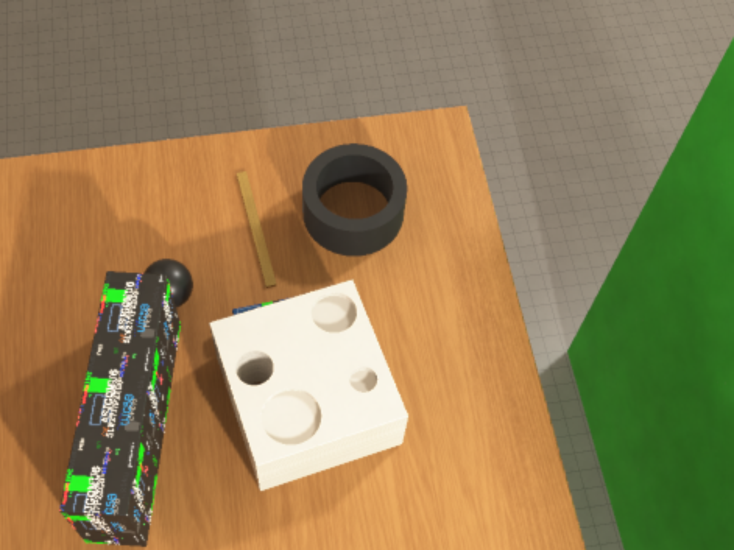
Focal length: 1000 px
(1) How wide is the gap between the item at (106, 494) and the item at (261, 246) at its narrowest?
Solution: roughly 0.091 meters
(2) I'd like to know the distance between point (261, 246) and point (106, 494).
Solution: roughly 0.318 meters
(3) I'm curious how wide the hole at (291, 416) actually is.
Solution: roughly 0.051 meters
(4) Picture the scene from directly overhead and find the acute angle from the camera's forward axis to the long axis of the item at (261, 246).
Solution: roughly 20 deg
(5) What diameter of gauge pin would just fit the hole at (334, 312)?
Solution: roughly 0.041 meters
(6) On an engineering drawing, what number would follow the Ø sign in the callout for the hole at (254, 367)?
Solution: roughly 0.033 meters
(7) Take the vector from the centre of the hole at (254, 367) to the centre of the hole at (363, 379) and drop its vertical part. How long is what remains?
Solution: roughly 0.095 meters
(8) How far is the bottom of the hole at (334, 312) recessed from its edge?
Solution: roughly 0.008 meters
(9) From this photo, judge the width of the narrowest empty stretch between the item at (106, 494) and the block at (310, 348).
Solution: roughly 0.038 meters
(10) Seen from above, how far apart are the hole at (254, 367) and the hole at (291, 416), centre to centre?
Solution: roughly 0.055 meters
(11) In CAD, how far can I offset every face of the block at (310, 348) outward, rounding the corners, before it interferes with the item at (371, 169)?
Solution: roughly 0.065 meters
